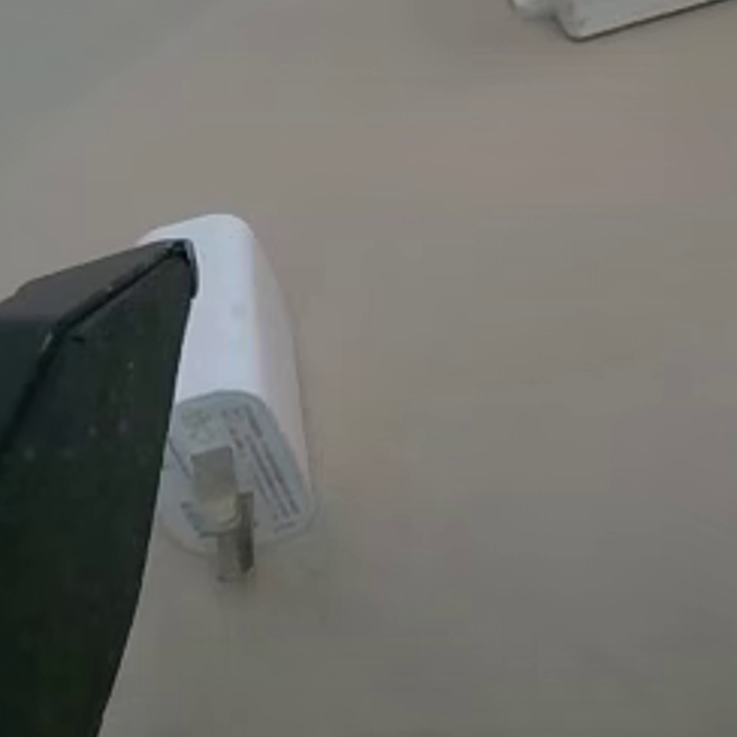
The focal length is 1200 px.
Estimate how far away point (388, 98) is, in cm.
31.7
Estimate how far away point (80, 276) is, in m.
0.09
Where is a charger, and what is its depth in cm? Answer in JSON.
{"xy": [240, 406], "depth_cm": 19.9}
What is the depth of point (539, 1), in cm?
33.0
